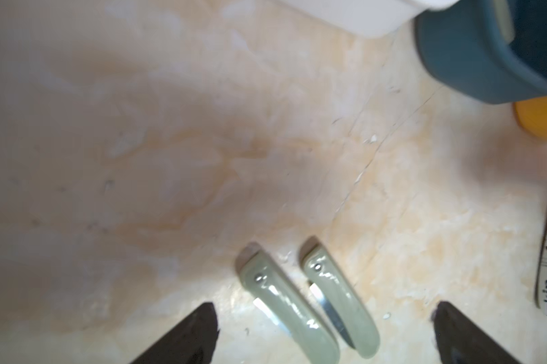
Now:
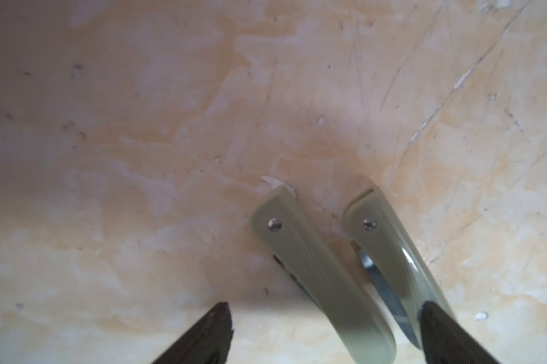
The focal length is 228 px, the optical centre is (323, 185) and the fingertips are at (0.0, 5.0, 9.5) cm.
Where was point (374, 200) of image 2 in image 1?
[319, 250]
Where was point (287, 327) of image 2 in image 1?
[263, 357]
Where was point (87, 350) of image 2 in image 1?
out of view
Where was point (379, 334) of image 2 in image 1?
[328, 344]
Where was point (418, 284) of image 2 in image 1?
[349, 302]
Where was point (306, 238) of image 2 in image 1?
[279, 283]
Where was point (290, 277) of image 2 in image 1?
[267, 314]
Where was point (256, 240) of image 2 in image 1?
[242, 291]
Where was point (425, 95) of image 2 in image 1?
[341, 186]
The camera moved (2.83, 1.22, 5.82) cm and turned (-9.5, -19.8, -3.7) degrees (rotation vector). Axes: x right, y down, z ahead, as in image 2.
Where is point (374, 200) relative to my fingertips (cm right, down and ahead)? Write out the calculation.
Match in image 1: (319, 250)
Lens distortion: small
Corrected for the turn = (319, 250) rotated by (9.5, 19.8, 3.7) degrees = (396, 215)
Parallax in x = 396 − 374 = 22 px
Pixels from centre = 396 − 323 = 73 px
Depth = (focal length × move right − pixels from centre × move ahead) ÷ parallax = (228 × 2.83 − 73 × 5.82) ÷ 22 = (645.24 − 424.86) ÷ 22 = 220.38 ÷ 22 = 10.0 cm
Right of the camera = (x − centre x) × depth ÷ focal length = (374 − 323) × 10.0 ÷ 228 = 2.2 cm
Down from the camera = (y − centre y) × depth ÷ focal length = (200 − 185) × 10.0 ÷ 228 = 0.7 cm
Offset = (right, down, depth) − fingertips = (2.2, 0.7, 10.0) − (0.0, 5.0, 9.5) = (2.2, -4.3, 0.5) cm
If I closed now, would that point be between the fingertips? no
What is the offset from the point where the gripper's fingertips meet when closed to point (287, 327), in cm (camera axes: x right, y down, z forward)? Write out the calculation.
Match in image 1: (263, 357)
Lens distortion: small
Corrected for the turn = (263, 357) rotated by (9.5, 19.8, 3.7) degrees = (337, 298)
Parallax in x = 337 − 287 = 50 px
Pixels from centre = 337 − 323 = 14 px
Depth = (focal length × move right − pixels from centre × move ahead) ÷ parallax = (228 × 2.83 − 14 × 5.82) ÷ 50 = (645.24 − 81.48) ÷ 50 = 563.76 ÷ 50 = 11.3 cm
Right of the camera ≈ -1.8 cm
Down from the camera ≈ 6.6 cm
Offset = (right, down, depth) − fingertips = (-1.8, 6.6, 11.3) − (0.0, 5.0, 9.5) = (-1.8, 1.6, 1.8) cm
If I closed now, would that point be between the fingertips? no
